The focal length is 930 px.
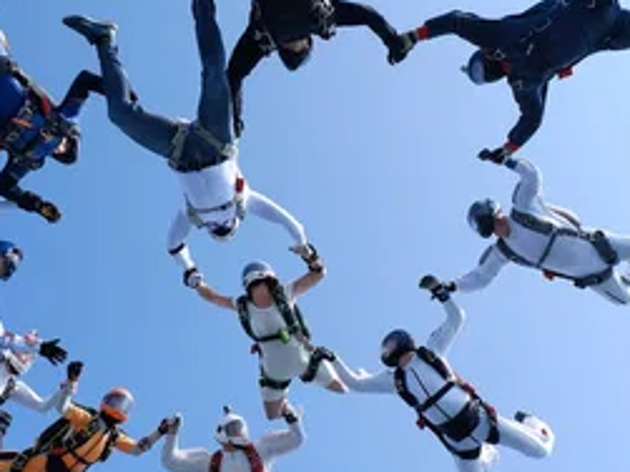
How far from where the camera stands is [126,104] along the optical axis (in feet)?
37.8

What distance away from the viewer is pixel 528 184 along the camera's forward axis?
1272cm

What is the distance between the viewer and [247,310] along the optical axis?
1314cm

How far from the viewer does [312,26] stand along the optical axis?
1162 centimetres

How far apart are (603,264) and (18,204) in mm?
7868

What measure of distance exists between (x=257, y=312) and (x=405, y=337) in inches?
82.4

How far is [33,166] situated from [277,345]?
13.5 feet

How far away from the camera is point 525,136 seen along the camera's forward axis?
12.9 m

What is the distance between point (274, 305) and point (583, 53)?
539 cm

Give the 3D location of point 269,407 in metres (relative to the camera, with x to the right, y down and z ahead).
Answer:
(-0.67, 2.53, 13.79)

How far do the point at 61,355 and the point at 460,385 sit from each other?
5419mm

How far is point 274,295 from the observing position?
12949 mm

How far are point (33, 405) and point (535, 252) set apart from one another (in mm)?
7329

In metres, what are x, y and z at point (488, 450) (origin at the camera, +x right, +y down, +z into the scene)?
(2.47, 3.06, 13.33)

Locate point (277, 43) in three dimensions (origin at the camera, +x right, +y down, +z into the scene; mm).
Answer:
(-481, -2455, 11922)

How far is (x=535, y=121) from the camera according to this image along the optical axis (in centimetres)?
1285

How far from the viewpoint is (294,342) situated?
13214 millimetres

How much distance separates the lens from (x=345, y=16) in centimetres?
1192
